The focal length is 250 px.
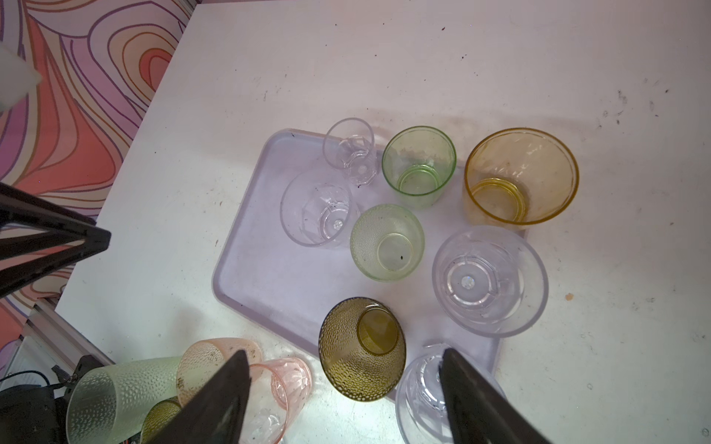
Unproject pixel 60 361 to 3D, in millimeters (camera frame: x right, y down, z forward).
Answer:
(-515, 241, 456)

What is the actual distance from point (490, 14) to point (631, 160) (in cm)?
25.3

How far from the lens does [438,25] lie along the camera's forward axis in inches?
14.95

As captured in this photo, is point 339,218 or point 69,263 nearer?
point 69,263

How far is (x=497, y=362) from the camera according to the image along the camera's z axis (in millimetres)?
262

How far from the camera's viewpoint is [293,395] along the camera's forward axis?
254 mm

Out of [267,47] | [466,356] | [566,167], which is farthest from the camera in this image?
[267,47]

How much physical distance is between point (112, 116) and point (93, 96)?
44mm

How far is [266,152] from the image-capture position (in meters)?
0.41

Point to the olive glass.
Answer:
(361, 345)

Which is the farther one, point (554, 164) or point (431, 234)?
point (431, 234)

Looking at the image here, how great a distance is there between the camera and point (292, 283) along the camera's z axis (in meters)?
0.35

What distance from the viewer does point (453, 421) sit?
84 mm

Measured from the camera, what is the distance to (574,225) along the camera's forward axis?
0.27 metres

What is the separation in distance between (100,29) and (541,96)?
2.633 feet

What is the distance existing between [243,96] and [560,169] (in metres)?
0.49

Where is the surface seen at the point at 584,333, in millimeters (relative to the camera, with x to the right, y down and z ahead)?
(240, 104, 246)

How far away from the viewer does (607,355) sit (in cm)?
23.8
